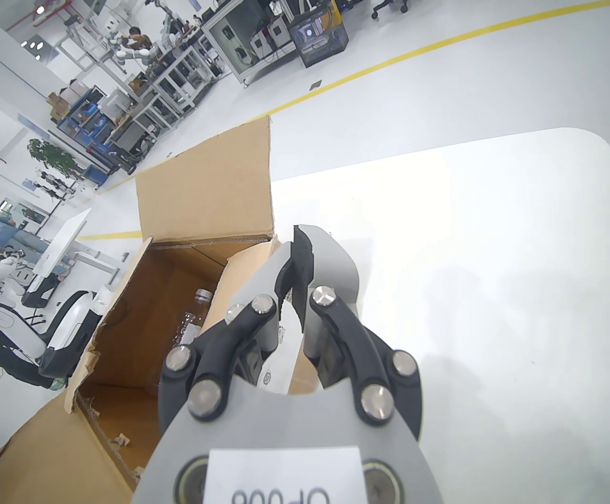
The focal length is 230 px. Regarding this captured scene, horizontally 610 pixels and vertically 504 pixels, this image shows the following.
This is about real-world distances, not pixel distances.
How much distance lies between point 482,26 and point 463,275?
85.67 inches

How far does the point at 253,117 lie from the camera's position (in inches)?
99.75

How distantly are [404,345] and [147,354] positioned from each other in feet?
1.358

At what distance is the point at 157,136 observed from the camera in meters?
4.777

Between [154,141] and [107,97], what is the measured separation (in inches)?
47.02

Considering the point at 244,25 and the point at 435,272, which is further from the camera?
the point at 244,25

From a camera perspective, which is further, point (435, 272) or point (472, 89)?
point (472, 89)

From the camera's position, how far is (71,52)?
3957 millimetres

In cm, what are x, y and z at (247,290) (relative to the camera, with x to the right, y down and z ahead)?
(-2.1, 1.9, 9.5)

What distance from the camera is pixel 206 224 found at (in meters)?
0.275

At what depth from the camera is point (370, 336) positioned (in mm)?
74

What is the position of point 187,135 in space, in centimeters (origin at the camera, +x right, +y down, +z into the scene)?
(-180.8, -177.8, 366.0)

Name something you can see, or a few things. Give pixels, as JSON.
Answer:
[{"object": "clear bottle", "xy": [193, 315]}]

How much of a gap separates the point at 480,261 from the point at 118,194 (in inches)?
208.43

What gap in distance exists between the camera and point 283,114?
85.80 inches

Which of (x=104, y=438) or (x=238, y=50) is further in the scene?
(x=238, y=50)

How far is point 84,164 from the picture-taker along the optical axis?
5.004 m

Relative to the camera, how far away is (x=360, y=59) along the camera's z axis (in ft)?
6.407
